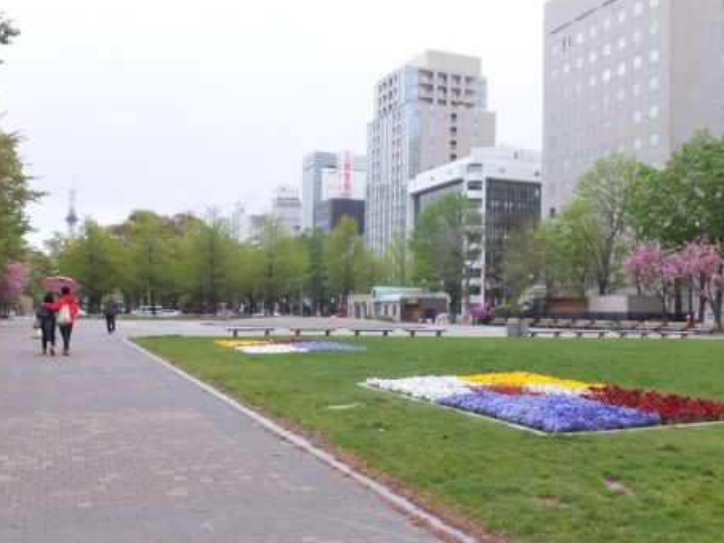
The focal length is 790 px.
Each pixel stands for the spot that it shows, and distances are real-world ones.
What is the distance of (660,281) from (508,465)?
4877 cm

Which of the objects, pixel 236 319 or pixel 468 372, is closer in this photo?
pixel 468 372

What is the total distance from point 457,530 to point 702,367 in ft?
48.0

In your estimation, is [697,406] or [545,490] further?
[697,406]

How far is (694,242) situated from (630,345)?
1003 inches

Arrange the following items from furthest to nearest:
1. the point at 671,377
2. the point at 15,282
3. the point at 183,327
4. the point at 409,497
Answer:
the point at 15,282
the point at 183,327
the point at 671,377
the point at 409,497

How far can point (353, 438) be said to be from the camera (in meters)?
8.63

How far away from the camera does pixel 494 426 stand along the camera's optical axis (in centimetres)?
931

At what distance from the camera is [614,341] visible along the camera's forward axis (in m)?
30.6

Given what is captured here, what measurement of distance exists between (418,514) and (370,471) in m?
1.43

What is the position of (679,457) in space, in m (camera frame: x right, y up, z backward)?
(3.14, -1.83, -7.65)

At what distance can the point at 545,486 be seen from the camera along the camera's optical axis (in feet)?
21.1

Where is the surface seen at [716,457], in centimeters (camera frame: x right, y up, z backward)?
(350, -184, -765)

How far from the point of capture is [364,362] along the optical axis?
1830 cm

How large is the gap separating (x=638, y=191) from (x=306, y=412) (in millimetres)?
49500

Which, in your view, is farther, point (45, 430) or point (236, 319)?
point (236, 319)

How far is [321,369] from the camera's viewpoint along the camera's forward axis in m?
16.6

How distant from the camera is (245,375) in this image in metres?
15.3

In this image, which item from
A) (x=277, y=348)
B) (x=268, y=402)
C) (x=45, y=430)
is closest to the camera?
(x=45, y=430)

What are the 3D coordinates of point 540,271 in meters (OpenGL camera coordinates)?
(15.66, -0.02, -68.66)

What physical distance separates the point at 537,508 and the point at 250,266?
72698 millimetres

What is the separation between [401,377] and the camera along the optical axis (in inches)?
586

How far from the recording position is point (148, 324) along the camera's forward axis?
51.3m
